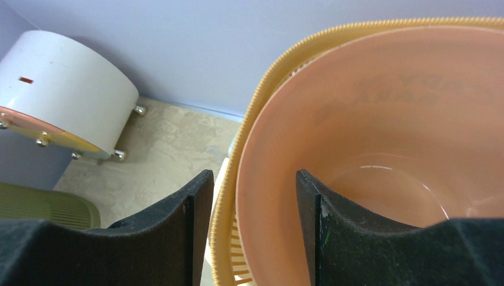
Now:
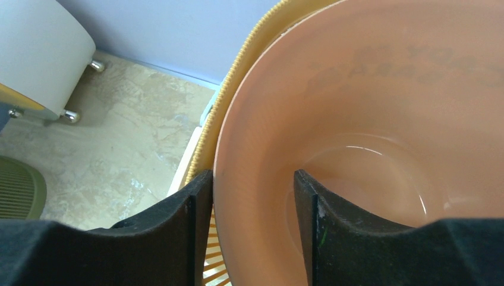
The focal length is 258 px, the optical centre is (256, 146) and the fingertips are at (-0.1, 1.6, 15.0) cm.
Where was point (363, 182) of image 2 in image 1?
[386, 198]
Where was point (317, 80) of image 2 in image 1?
[325, 109]
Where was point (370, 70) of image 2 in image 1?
[372, 97]
